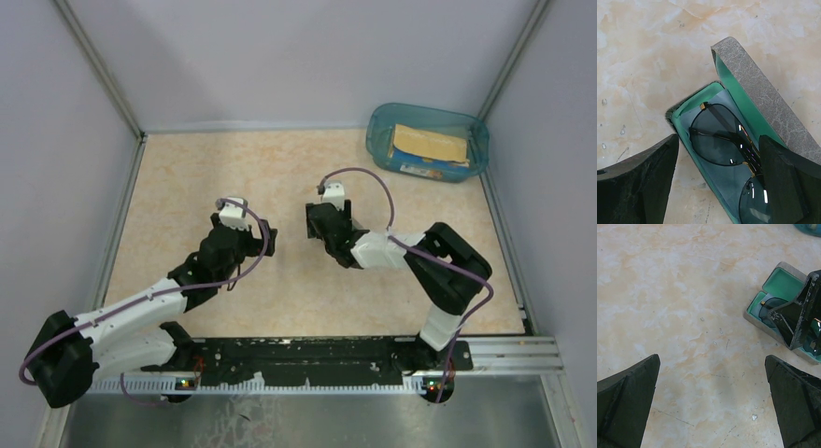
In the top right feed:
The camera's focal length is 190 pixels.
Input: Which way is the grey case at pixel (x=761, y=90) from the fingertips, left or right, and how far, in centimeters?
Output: 2.7 cm to the right
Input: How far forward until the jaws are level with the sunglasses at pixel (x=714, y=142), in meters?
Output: 0.012 m
